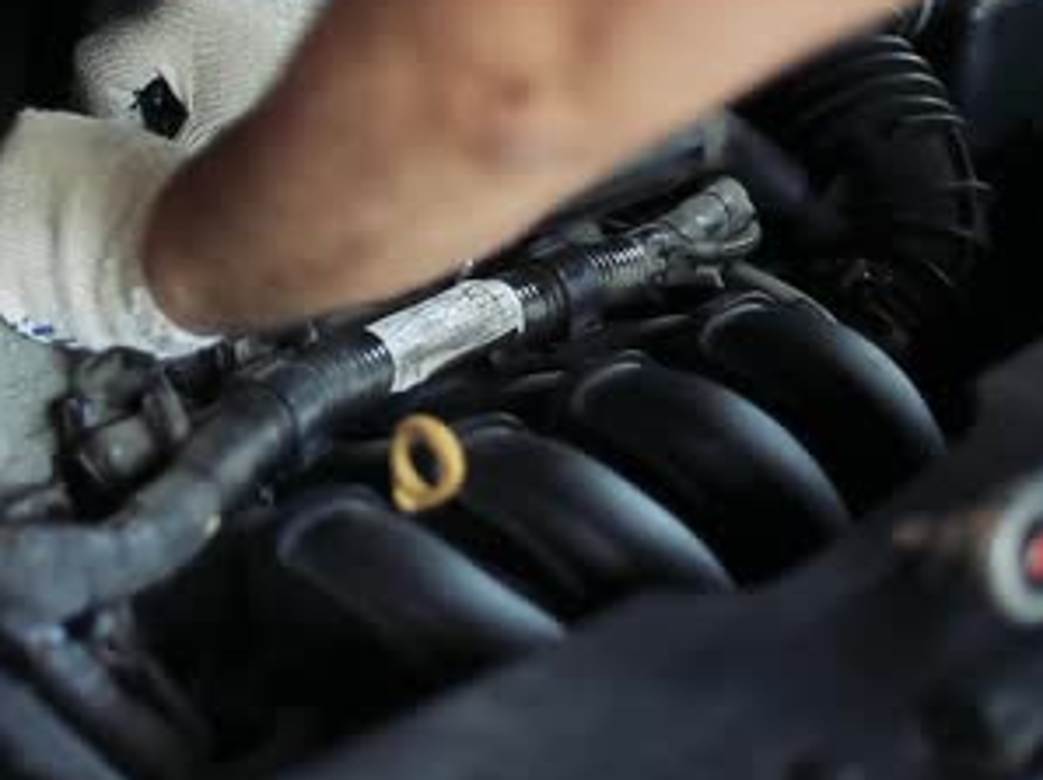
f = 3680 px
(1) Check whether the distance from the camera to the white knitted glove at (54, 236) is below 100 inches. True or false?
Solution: True.
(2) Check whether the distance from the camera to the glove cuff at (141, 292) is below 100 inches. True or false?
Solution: True.
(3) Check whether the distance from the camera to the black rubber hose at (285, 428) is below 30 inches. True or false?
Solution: False.
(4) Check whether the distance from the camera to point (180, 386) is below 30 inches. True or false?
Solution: False.
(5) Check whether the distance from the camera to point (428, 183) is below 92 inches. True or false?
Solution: True.
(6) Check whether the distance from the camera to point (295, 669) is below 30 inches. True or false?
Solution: False.
